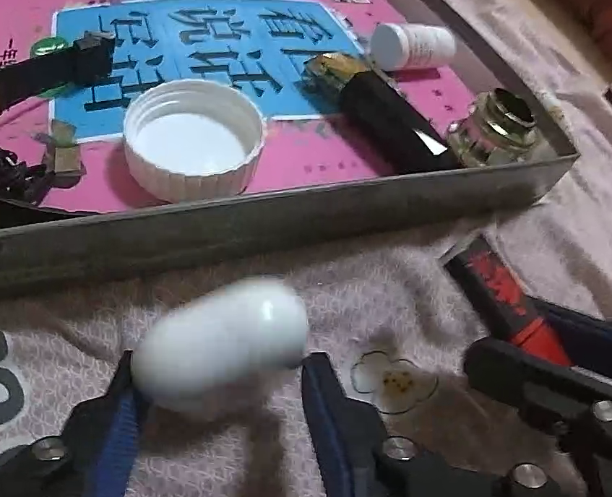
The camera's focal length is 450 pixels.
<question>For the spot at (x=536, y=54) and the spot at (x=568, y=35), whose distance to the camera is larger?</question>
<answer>the spot at (x=568, y=35)</answer>
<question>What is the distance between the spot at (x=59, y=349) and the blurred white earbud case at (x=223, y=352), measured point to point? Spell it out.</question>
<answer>six centimetres</answer>
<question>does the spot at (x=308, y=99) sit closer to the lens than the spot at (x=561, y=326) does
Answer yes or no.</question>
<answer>no</answer>
